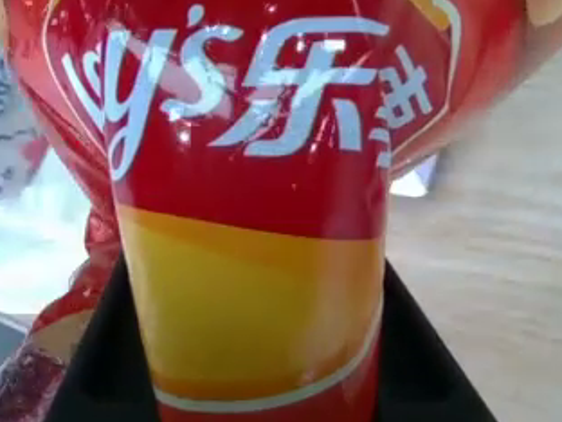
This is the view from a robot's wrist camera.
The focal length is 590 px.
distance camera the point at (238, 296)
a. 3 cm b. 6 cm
b. 6 cm
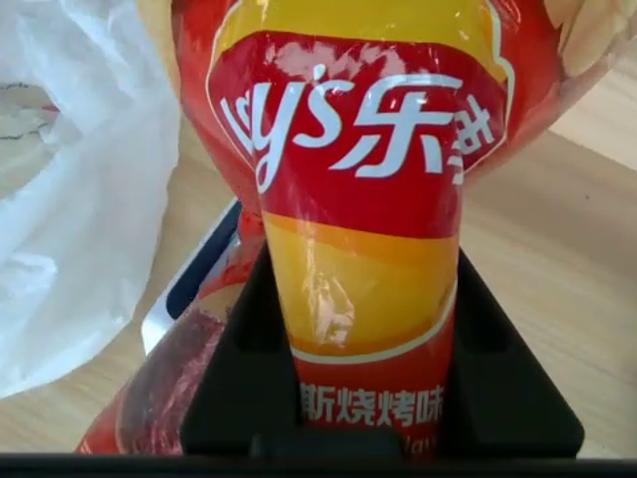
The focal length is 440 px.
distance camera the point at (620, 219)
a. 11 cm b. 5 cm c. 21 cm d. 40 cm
d. 40 cm
